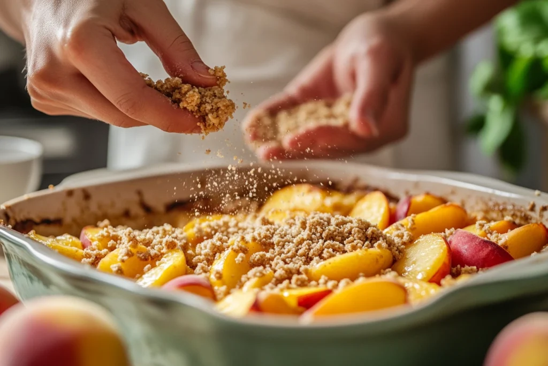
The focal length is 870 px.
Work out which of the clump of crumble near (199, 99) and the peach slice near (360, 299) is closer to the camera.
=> Of the two, the clump of crumble near (199, 99) and the peach slice near (360, 299), the one nearest the camera is the peach slice.
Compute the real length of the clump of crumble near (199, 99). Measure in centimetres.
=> The longest visible dimension of the clump of crumble near (199, 99) is 7.0 centimetres.
